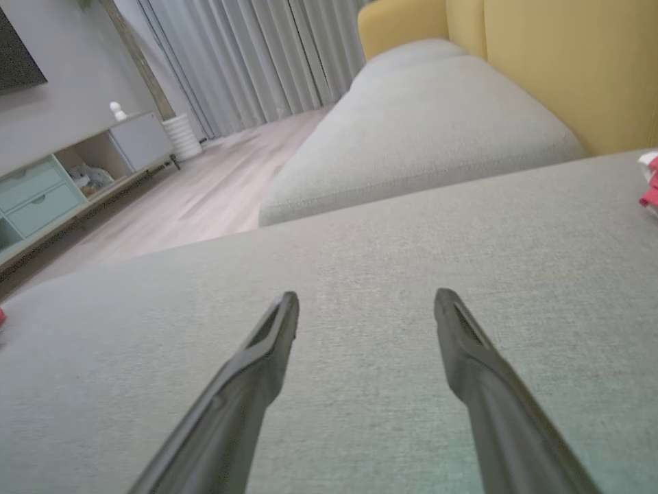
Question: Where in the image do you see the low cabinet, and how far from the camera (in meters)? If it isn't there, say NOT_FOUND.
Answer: (25, 199), 1.94 metres

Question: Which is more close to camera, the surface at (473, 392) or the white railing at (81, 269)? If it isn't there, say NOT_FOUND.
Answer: NOT_FOUND

